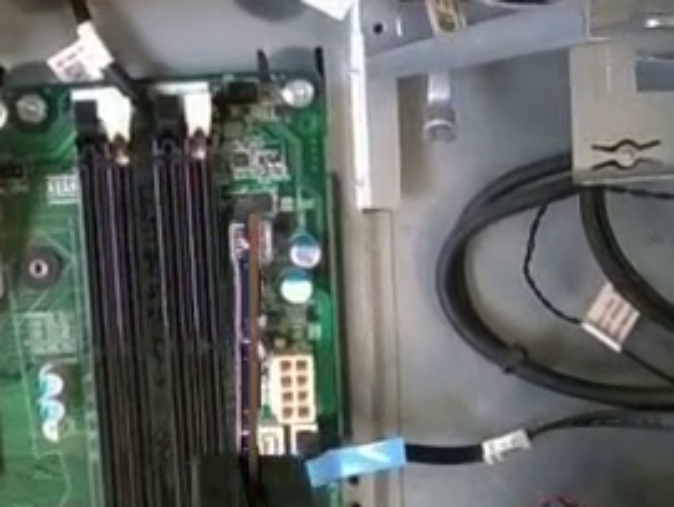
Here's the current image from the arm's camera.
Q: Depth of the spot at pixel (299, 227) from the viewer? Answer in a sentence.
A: That's 27.3 centimetres.
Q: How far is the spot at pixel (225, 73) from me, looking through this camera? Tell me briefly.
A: Roughly 27.2 centimetres.
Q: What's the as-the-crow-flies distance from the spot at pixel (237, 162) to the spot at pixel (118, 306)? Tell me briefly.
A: Straight line: 5.1 centimetres.
